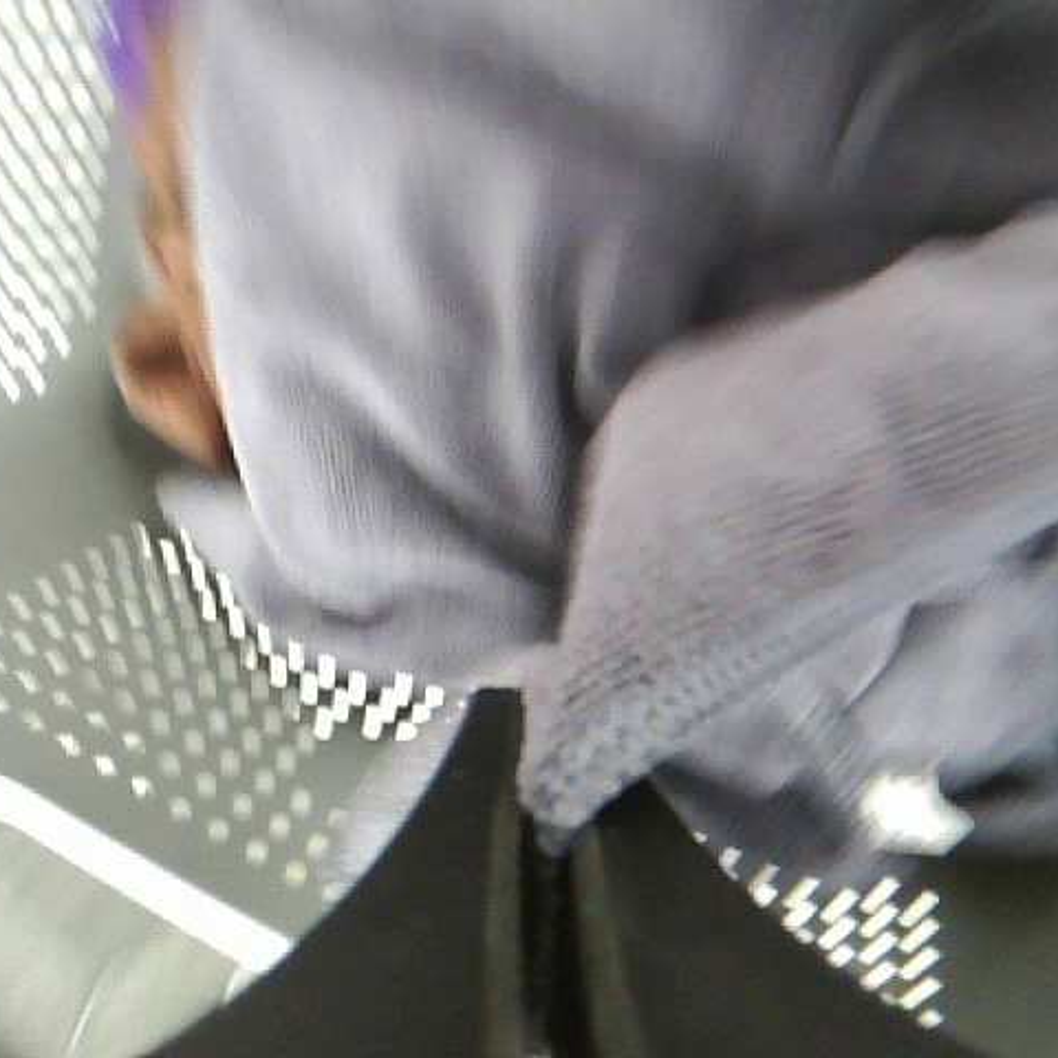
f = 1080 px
Suppose you trimmed away the left half of the picture. Would most of the grey perforated basket at pixel 91,660 remain?
no

Sliding the small white tag at pixel 909,812 straight sideways out of the frame, which way is the longer trip, right or left?
left

